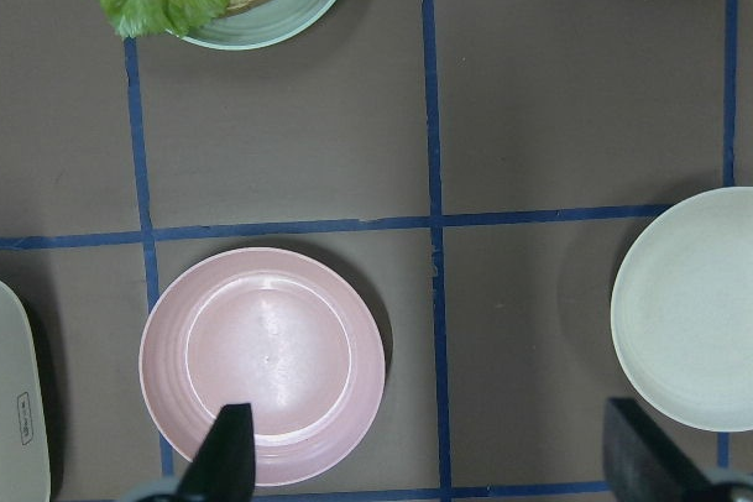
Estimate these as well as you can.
Point to a white plate.
Answer:
(705, 304)
Tell me the sideways offset of the pink plate at (262, 365) relative to the end effector. Measure in cm.
Answer:
11.7 centimetres to the left
